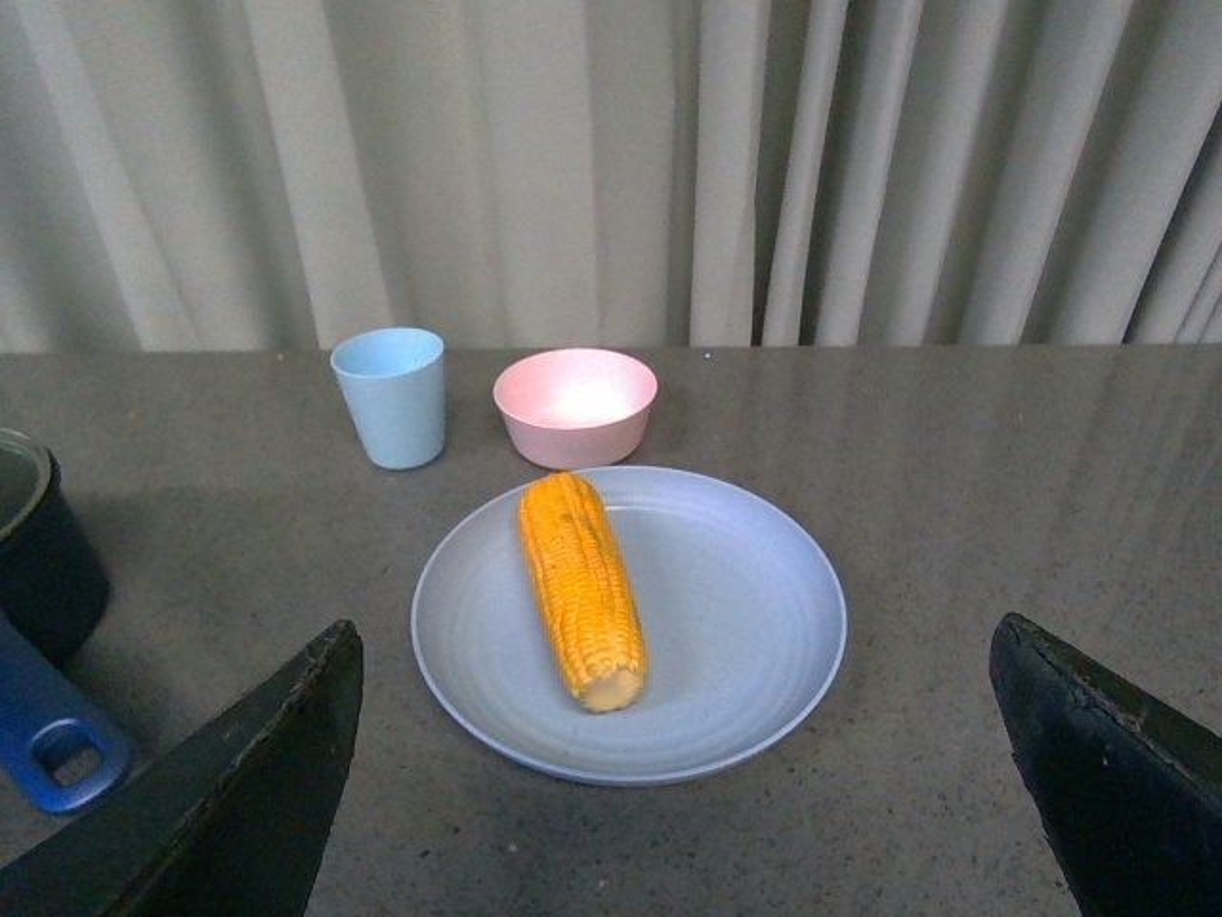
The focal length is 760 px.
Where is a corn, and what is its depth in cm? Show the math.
Pixel: (579, 577)
Edges: (536, 604), (627, 580)
Apparent span = sqrt((627 - 536)**2 + (604 - 580)**2) = 94 px
Physical span ~ 4.7 cm
Depth = focal length * physical span / apparent span = 760 * 4.7 / 94 = 38.0 cm
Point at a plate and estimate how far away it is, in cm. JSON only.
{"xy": [739, 600], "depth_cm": 42.0}
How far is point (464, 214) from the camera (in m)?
0.665
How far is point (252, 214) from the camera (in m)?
0.668
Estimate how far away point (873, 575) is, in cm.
44.6
